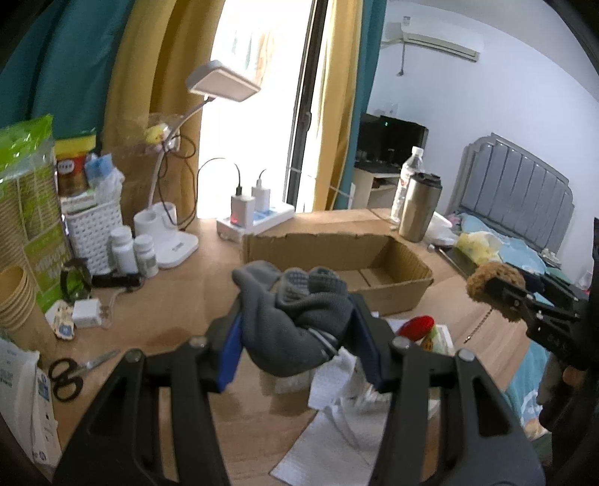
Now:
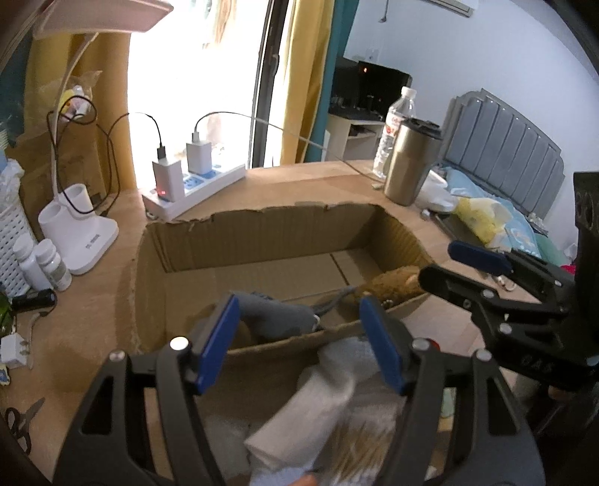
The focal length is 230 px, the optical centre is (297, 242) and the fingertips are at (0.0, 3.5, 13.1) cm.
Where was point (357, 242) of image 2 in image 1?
[376, 262]
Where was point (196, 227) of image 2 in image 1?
[275, 241]
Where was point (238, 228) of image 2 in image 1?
[300, 245]
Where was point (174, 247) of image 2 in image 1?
[257, 253]
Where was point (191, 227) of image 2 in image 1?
[271, 240]
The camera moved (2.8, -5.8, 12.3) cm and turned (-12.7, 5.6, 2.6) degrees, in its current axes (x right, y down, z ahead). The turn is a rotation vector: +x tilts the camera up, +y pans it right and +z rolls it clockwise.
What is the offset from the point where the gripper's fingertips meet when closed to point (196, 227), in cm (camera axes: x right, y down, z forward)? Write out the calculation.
In image 1: (275, 241)
Lens distortion: too large to triangulate
Estimated depth ~ 19.9 cm
Right of the camera ~ -9.4 cm
Down from the camera ~ -1.4 cm
Offset = (right, down, depth) - fingertips = (-9.4, -1.4, 19.9) - (0.0, 3.5, 13.1) = (-9.4, -4.9, 6.8) cm
Between the fingers? no
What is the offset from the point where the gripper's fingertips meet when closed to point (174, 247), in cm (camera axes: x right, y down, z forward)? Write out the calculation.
In image 1: (257, 253)
Lens distortion: too large to triangulate
Estimated depth ~ 20.2 cm
Right of the camera ~ -12.1 cm
Down from the camera ~ 0.5 cm
Offset = (right, down, depth) - fingertips = (-12.1, 0.5, 20.2) - (0.0, 3.5, 13.1) = (-12.1, -3.0, 7.1) cm
Between the fingers? no
